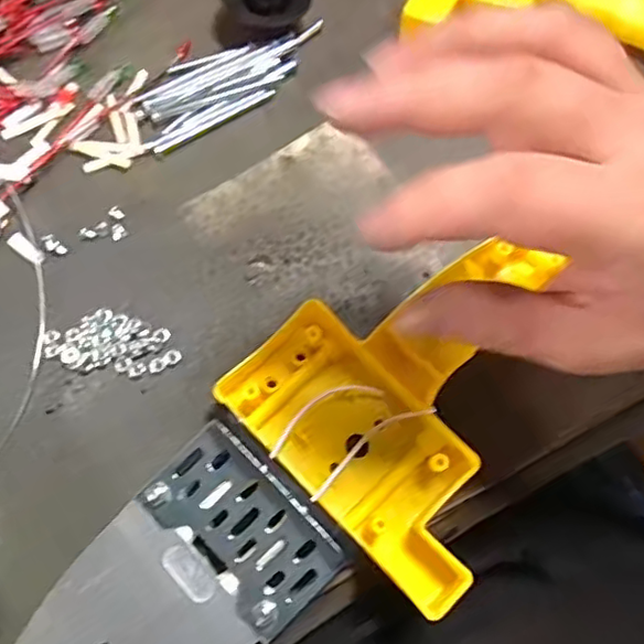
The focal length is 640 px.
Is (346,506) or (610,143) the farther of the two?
(346,506)

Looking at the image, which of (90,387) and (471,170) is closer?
(471,170)

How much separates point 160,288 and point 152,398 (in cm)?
5.4

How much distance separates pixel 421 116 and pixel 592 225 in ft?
0.17

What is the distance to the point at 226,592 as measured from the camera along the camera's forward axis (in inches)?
9.26

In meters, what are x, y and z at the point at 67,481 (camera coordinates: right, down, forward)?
(-0.111, 0.070, 0.272)

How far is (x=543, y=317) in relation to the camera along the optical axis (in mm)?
195

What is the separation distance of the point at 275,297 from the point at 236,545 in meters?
0.12

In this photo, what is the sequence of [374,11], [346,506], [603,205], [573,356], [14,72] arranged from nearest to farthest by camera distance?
[603,205]
[573,356]
[346,506]
[14,72]
[374,11]

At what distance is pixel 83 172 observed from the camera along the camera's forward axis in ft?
1.08

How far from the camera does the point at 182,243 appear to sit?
1.031 ft

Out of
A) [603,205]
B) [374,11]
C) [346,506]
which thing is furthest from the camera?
[374,11]

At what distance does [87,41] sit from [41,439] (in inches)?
8.70

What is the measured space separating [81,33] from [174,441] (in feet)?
0.77

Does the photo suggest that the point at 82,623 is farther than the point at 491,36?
Yes

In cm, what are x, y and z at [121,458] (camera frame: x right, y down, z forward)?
(-8.8, 6.0, 27.6)

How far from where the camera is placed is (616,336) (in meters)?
0.19

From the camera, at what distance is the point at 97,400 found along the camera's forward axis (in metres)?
0.28

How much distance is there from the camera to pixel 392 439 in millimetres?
277

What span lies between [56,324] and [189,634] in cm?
15.2

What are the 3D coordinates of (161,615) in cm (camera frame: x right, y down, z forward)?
(-6.1, 11.2, 23.4)

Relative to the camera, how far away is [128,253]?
0.31m

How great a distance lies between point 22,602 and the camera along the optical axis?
0.833 feet
